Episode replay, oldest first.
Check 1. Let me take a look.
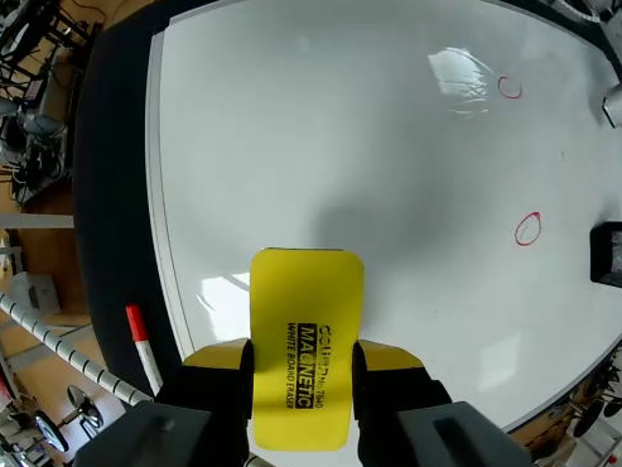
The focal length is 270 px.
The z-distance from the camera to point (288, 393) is 3.8 inches.
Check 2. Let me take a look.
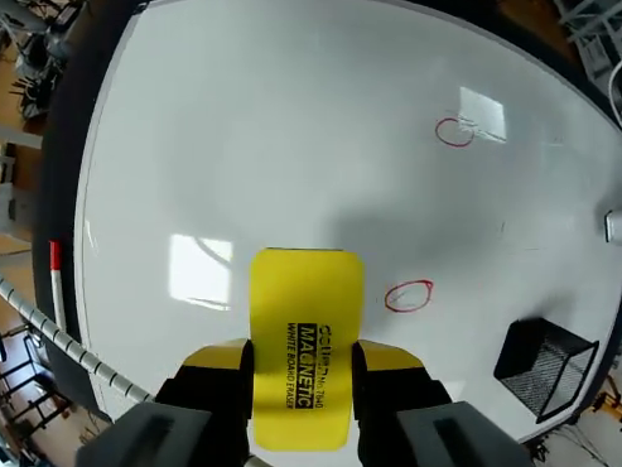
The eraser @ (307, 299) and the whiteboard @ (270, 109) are 6.8 inches apart.
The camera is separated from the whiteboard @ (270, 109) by 8.2 inches.
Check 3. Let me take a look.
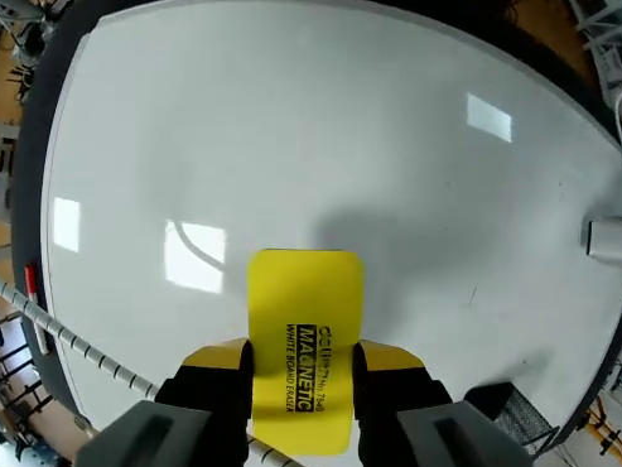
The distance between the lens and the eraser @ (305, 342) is 3.9 inches.
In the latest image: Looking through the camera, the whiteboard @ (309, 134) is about 7.0 inches away.
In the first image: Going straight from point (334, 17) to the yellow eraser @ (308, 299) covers 10.5 inches.
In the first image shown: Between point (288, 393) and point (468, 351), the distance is 7.9 inches.
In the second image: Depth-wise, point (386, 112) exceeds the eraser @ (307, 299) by 4.2 inches.
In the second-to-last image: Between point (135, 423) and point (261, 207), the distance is 7.3 inches.
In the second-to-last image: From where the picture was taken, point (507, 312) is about 8.6 inches away.
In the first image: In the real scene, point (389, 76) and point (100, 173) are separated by 12.2 inches, point to point.
